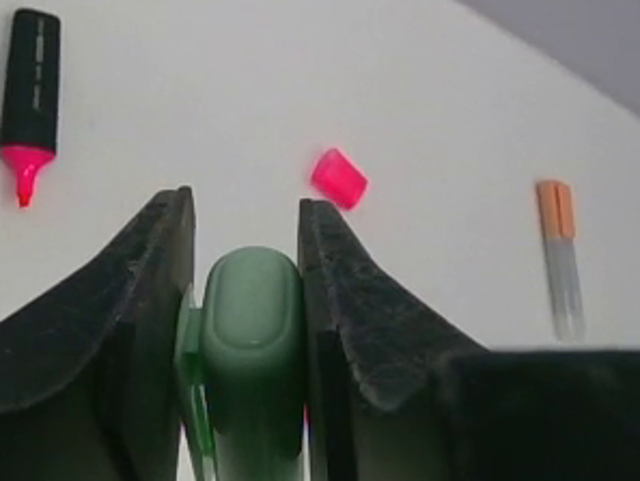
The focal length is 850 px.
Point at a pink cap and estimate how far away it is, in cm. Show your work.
Position in the image: (339, 177)
Endpoints: (319, 162), (359, 198)
Size in the image = √((359 − 319)² + (198 − 162)²) = 54 px
Real size ≈ 3.3 cm
Depth = focal length × real size / size in the image = 850 × 3.3 / 54 = 51.9 cm
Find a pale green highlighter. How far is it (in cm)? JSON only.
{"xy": [238, 356], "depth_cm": 10.9}
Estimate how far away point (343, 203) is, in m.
0.514
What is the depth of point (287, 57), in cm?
52.3
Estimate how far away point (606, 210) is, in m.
0.686
